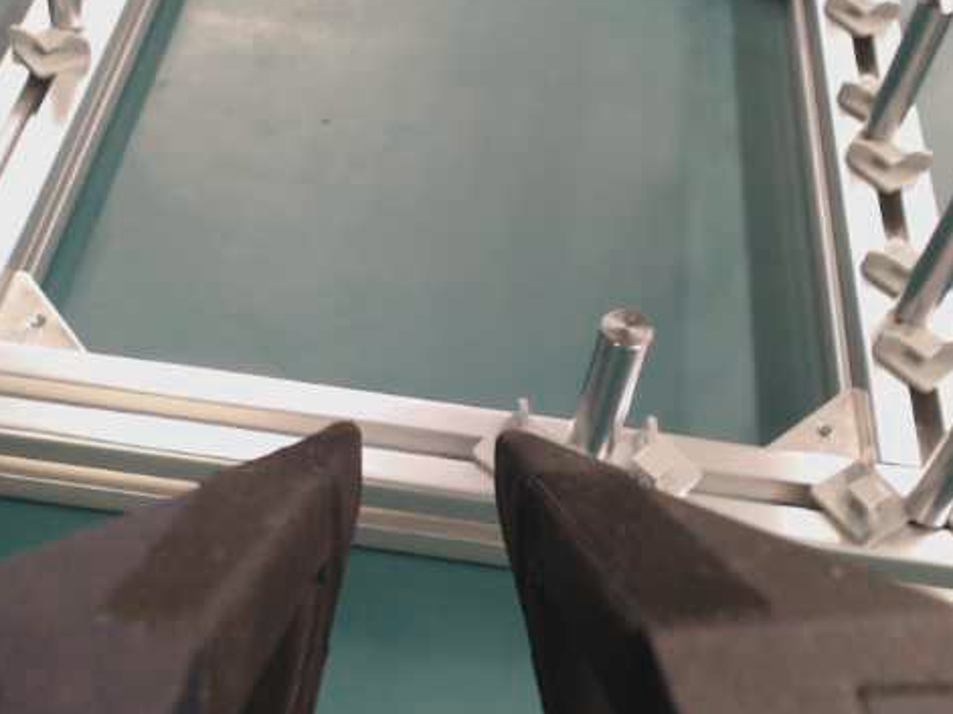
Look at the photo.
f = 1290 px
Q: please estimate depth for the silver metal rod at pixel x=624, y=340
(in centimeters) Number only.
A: 29.2
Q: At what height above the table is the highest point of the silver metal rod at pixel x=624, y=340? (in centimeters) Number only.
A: 7.8
